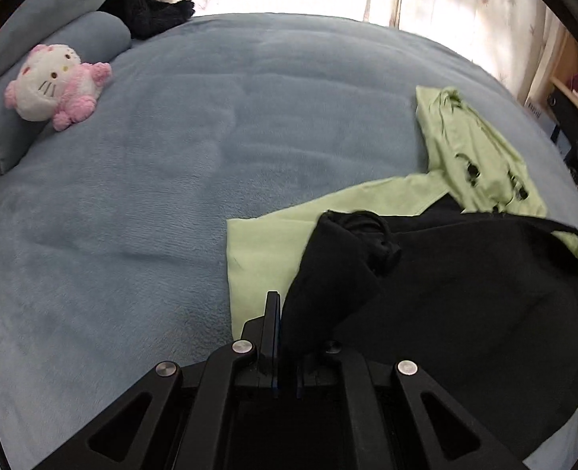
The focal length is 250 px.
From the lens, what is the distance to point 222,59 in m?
0.351

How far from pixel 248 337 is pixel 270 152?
0.627 feet

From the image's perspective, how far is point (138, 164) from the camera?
0.220 metres

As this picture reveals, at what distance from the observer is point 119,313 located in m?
0.142

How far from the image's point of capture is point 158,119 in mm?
260

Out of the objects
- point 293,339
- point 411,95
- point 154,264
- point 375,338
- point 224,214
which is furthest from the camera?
point 411,95

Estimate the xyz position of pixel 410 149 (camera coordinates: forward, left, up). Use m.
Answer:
(0.250, -0.142, 0.099)

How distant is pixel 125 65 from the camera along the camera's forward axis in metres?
0.370

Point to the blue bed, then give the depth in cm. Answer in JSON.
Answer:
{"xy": [162, 206], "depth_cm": 19.5}

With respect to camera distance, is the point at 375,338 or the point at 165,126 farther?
the point at 165,126

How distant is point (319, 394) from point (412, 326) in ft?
0.274

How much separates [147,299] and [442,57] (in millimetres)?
968

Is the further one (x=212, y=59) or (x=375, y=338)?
(x=212, y=59)

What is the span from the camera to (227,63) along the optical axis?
34.4 centimetres

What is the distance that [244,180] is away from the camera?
0.214m

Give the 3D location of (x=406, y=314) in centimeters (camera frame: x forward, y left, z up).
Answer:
(12.4, -6.8, -4.5)

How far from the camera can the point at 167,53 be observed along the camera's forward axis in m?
0.381

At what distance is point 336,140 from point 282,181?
0.085m

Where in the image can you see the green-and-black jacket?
[460, 286]
